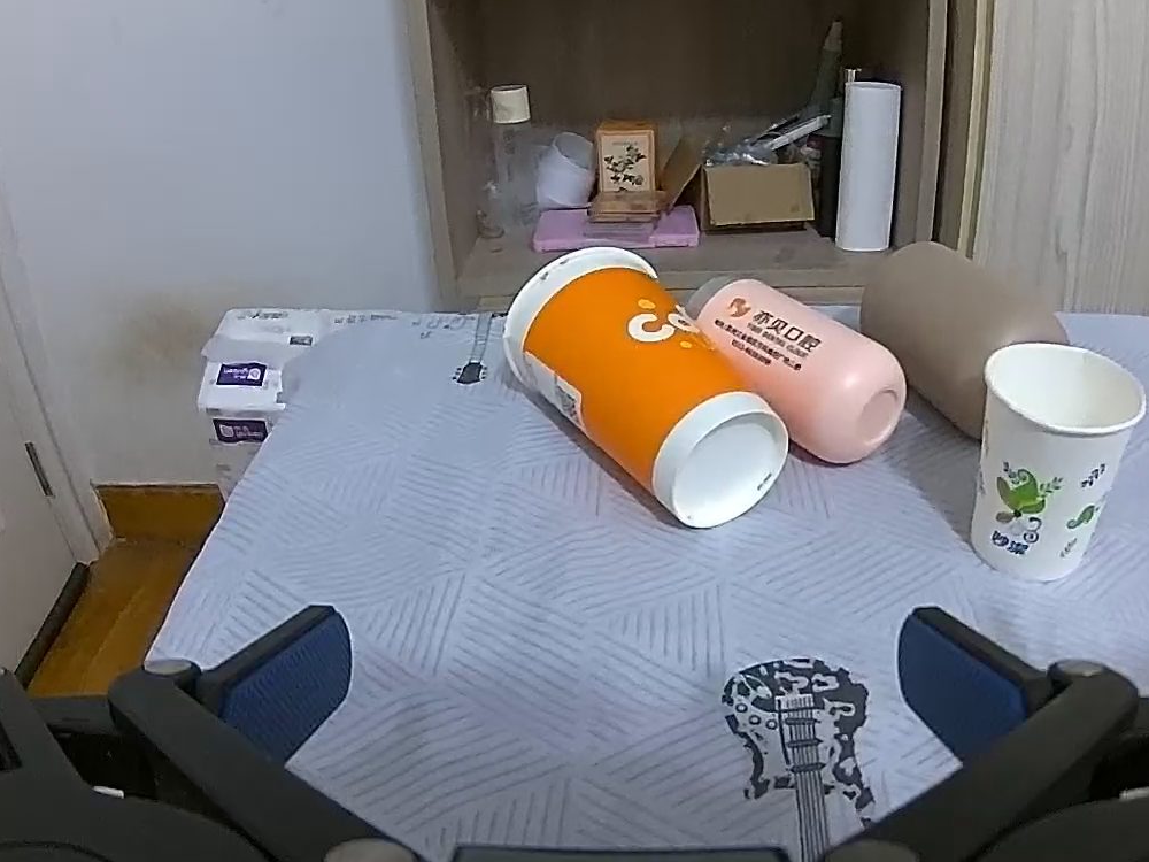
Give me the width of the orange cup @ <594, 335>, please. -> 6.8 centimetres.
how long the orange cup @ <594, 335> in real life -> 15.1 centimetres.
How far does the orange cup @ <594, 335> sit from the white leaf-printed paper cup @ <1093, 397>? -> 21.9 centimetres.
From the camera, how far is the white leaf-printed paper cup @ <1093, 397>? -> 31.6 centimetres.
